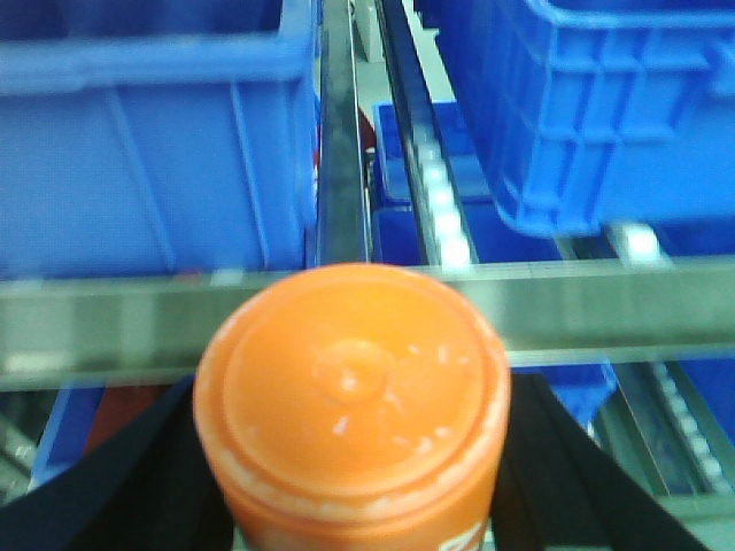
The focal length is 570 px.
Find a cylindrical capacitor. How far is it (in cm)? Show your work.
Location: (353, 396)
Endpoints: (193, 407), (509, 407)
Apparent size = 509 - 193 = 316 px
True size ≈ 4.8 cm
Depth = focal length × true size / apparent size = 570 × 4.8 / 316 = 8.7 cm
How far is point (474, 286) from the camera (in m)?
0.394
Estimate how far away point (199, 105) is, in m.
0.313
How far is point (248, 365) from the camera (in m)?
0.087
